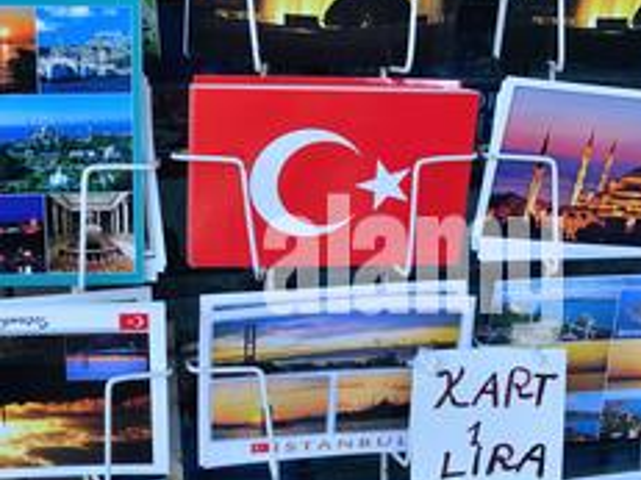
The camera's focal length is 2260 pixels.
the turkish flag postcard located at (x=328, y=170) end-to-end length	16cm
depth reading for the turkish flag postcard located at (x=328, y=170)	129cm
